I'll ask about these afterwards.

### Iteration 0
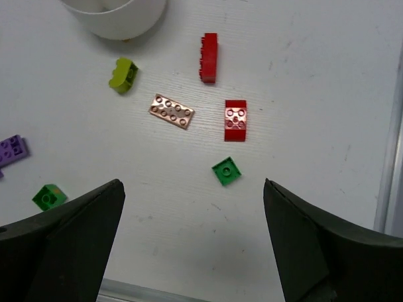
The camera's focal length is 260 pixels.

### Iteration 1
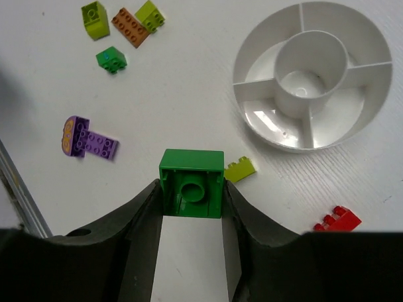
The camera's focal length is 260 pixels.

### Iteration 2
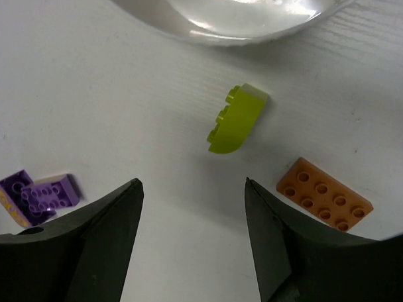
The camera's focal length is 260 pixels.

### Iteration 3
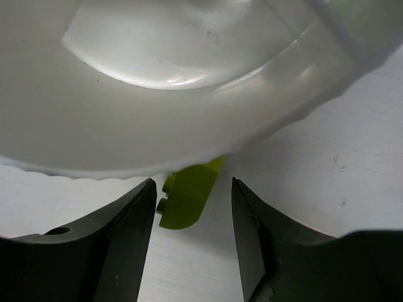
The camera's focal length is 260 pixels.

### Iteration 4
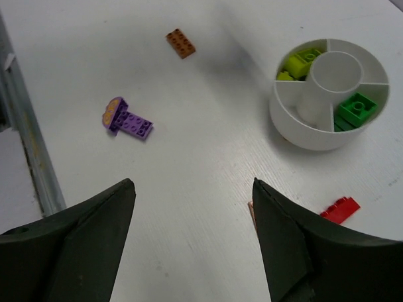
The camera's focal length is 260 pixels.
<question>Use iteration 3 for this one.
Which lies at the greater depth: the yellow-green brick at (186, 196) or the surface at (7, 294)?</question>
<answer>the yellow-green brick at (186, 196)</answer>
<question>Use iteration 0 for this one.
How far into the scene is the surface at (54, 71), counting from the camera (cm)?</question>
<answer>42cm</answer>
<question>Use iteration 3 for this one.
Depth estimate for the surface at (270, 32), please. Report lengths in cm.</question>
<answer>12cm</answer>
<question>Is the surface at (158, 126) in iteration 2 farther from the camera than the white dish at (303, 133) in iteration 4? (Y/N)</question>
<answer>N</answer>
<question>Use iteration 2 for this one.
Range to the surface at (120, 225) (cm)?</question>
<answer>11cm</answer>
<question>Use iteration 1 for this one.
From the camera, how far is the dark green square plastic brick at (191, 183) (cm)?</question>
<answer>13cm</answer>
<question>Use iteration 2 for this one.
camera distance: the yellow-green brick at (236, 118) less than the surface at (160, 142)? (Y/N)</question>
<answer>Y</answer>
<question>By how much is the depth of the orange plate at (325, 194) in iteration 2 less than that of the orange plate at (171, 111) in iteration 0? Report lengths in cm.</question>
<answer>21cm</answer>
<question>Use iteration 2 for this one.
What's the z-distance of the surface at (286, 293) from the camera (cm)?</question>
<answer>8cm</answer>
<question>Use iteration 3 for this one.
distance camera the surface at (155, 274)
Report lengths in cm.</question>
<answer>21cm</answer>
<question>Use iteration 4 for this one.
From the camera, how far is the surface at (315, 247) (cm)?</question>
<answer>7cm</answer>
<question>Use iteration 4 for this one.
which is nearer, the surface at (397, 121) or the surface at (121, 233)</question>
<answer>the surface at (121, 233)</answer>
